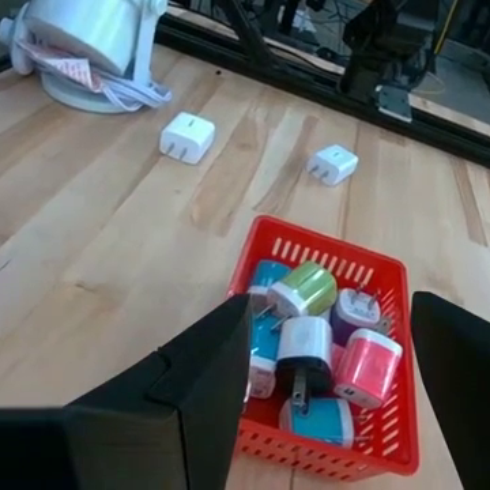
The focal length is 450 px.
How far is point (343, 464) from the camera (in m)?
0.220
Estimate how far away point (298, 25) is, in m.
2.872
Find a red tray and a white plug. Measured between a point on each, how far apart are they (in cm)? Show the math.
Red tray: pixel (285, 451), depth: about 22.2 cm
White plug: pixel (188, 134), depth: about 41.9 cm
Difference in the image plane: about 22.8 cm
Depth difference = 41.9 - 22.2 = 19.7 cm
Distance = sqrt(difference in the image plane^2 + depth difference^2) = sqrt(22.8^2 + 19.7^2) = 30.1 cm
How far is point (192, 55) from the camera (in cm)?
61.5
